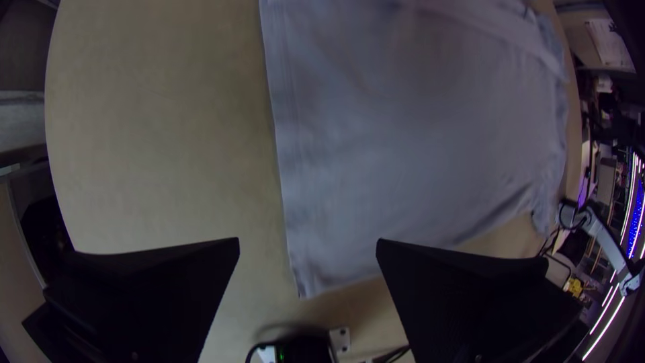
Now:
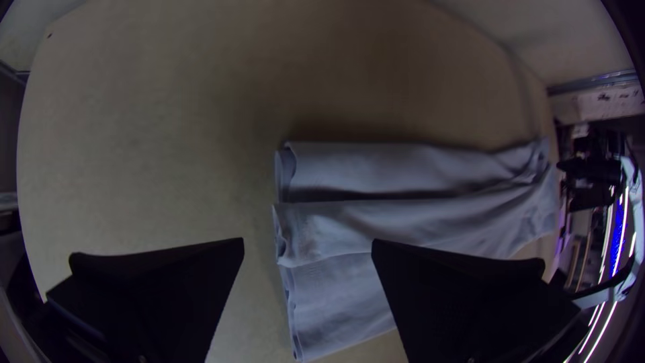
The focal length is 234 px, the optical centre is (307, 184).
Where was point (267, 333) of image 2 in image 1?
[243, 61]
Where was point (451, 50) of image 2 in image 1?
out of view
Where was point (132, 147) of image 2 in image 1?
out of view
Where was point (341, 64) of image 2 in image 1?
out of view
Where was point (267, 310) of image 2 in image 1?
[246, 36]
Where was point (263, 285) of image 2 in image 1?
[245, 14]
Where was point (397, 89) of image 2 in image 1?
out of view
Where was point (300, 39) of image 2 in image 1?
out of view
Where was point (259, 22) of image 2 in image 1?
out of view
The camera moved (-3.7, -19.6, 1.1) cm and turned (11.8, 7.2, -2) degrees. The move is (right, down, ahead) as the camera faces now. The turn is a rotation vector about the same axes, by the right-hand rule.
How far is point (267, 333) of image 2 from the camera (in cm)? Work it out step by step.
Same point in image 1: (243, 61)
Lens distortion: too large to triangulate
Depth by eye ≈ 16.7 cm
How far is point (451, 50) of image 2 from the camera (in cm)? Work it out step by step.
Same point in image 1: out of view, so can't triangulate
Depth by eye ≈ 24.6 cm
